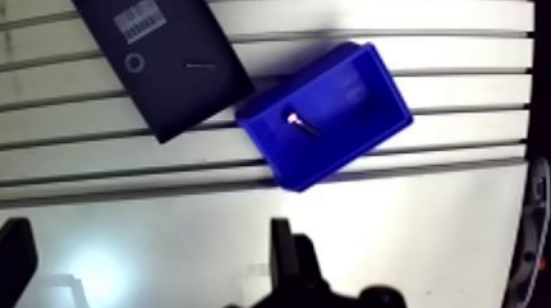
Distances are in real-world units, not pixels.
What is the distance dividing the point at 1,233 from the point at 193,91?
425mm

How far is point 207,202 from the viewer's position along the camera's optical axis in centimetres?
59.6

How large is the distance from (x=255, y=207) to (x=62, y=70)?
0.29 metres

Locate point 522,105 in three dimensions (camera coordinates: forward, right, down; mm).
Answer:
(622, 346, -70)

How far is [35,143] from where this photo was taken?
1.850ft

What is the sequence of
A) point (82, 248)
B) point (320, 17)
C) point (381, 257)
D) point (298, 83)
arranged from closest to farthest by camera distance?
point (298, 83), point (320, 17), point (82, 248), point (381, 257)

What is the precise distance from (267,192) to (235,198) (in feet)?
0.13

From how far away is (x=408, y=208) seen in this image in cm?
63.0

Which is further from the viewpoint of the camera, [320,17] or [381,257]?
[381,257]

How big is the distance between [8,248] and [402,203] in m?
0.55

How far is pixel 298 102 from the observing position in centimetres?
58.1

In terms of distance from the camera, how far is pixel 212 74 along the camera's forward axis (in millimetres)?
552

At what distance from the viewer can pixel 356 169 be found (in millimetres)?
619

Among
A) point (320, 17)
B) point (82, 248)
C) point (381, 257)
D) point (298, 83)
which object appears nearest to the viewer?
point (298, 83)

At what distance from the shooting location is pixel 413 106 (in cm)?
59.9

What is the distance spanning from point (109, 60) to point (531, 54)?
0.54 metres

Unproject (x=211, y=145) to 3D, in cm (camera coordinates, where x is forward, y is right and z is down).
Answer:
(58.5, -7.6, -1.1)

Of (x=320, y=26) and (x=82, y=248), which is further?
(x=82, y=248)

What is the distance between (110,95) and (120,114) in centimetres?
2.6

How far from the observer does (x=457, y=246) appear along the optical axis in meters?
0.66

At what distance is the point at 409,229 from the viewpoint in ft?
2.10

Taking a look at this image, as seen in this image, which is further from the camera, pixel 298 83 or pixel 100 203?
pixel 100 203

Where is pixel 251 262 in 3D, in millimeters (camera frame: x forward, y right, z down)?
(631, -31, 142)
